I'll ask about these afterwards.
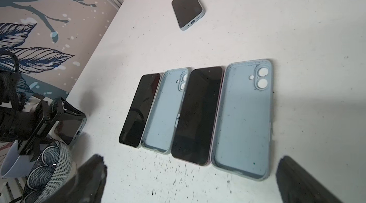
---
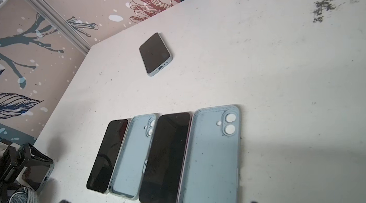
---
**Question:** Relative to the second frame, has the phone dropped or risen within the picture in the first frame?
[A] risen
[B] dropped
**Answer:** [A]

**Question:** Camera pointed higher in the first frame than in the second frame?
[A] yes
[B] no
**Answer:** [B]

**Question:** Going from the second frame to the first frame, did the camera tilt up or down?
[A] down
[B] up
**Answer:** [A]

